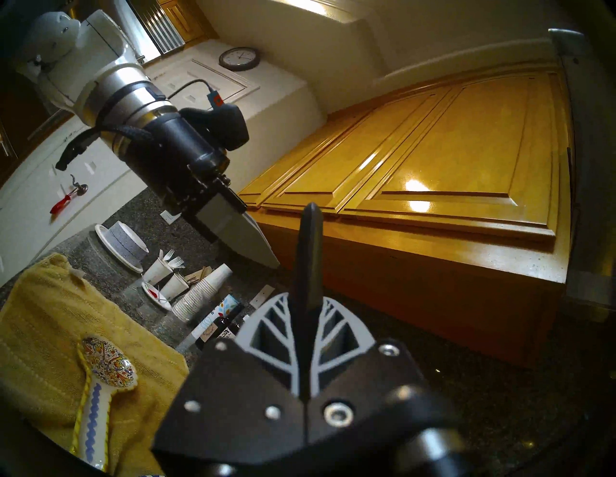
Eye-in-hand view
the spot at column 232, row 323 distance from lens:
79.0 cm.
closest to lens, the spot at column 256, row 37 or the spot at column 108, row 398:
The spot at column 108, row 398.
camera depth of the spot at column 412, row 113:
86.1 cm.
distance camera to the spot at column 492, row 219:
31.4 cm.
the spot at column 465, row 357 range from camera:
44.2 cm.
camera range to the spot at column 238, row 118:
21.6 cm.
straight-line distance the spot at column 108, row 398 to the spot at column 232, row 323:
58.8 cm.
